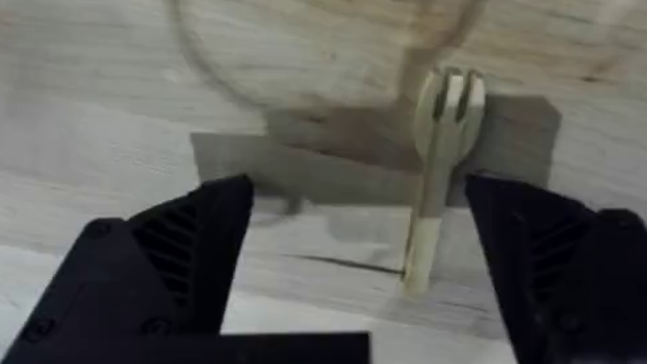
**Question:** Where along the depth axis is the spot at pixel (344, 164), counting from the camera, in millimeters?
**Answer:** About 202 millimeters

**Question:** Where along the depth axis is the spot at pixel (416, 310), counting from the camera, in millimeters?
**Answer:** About 247 millimeters

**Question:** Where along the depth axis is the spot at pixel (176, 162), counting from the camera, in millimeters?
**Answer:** About 212 millimeters

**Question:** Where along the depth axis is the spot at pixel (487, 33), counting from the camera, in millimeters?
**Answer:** About 164 millimeters

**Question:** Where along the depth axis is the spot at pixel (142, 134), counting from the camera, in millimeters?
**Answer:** About 206 millimeters

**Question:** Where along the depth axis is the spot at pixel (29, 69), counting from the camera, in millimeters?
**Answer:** About 195 millimeters

